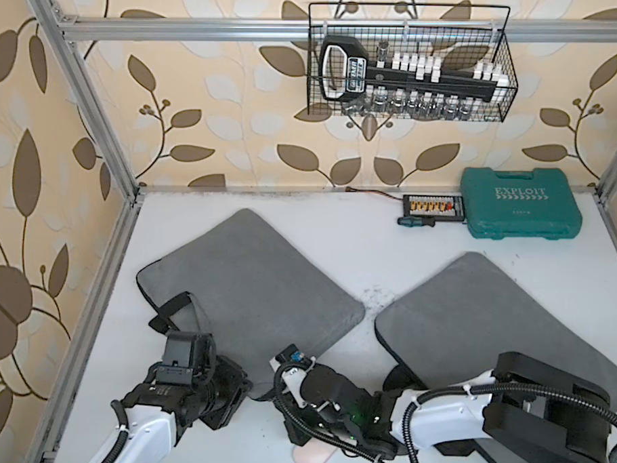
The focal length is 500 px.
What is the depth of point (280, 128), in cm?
113.3
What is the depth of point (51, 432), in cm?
90.8
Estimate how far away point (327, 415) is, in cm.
69.1
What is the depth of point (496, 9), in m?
0.92
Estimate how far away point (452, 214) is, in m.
1.17
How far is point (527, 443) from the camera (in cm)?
48.1
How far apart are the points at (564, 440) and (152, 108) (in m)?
1.00
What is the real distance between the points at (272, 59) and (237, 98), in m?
0.13
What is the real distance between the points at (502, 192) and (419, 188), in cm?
19.9
